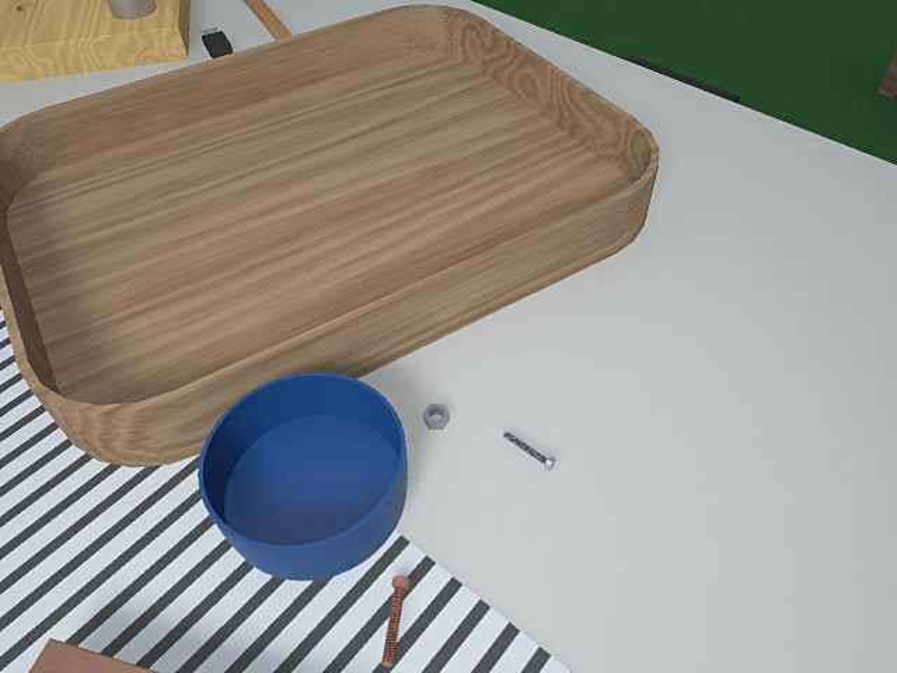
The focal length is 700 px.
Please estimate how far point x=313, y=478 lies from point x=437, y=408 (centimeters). 5.8
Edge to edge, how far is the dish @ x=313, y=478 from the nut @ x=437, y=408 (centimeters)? 1.6
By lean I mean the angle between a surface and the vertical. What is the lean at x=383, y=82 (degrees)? 90
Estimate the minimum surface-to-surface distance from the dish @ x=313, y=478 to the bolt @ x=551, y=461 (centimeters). 4.1
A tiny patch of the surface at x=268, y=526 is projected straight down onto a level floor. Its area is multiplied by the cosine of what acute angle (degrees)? 0
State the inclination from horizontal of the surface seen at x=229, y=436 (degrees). 88
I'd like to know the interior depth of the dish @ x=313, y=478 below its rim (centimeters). 2.4
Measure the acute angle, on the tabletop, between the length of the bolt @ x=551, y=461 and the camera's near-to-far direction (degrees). 47
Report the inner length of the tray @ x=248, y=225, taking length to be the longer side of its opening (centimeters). 30.5
